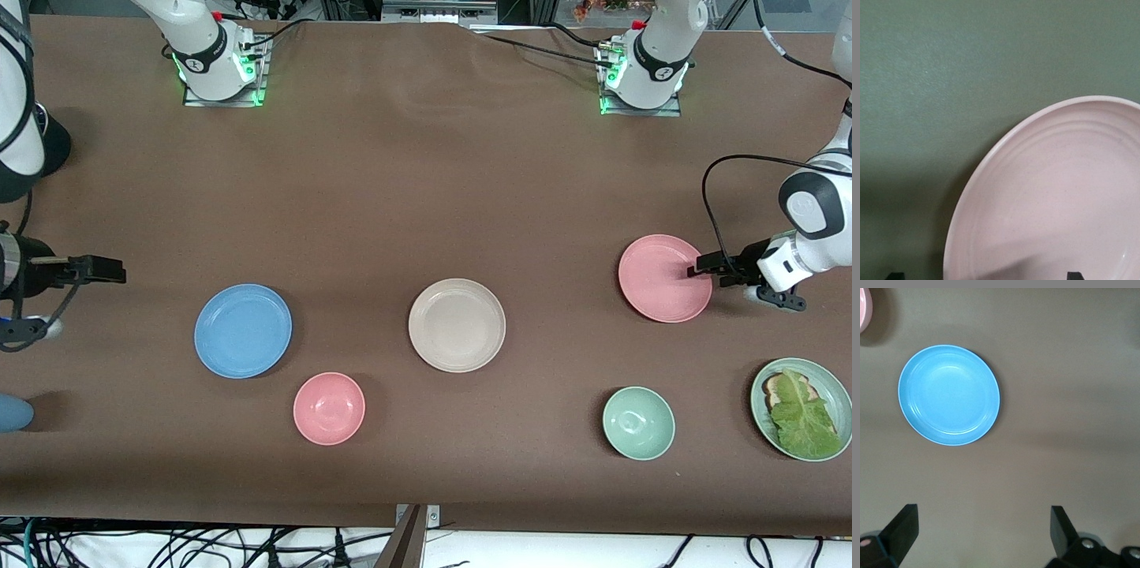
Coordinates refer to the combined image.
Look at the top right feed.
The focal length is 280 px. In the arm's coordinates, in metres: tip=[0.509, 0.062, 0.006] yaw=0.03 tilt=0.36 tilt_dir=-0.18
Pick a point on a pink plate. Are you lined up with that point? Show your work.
Pink plate: at (1080, 213)
Going straight down, the gripper lands at: (981, 270)
Offset right in the image ~ 0.074 m
Offset up in the image ~ 0.027 m
Image right, in the arm's axes = (cos(yaw), sin(yaw)) = (cos(0.03), sin(0.03)) = (1.000, 0.030)
Image up, in the arm's axes = (-sin(yaw), cos(yaw)) = (-0.030, 1.000)
Move = offset right * image right + offset up * image up = 0.074 * (1.000, 0.030) + 0.027 * (-0.030, 1.000) = (0.073, 0.029) m
Target = tip + move = (0.509, 0.062) + (0.073, 0.029) = (0.582, 0.091) m
Length of the move = sqrt(0.073**2 + 0.029**2) = 0.079 m
Lined up (within 0.02 m)? 0.079 >= 0.02, so no
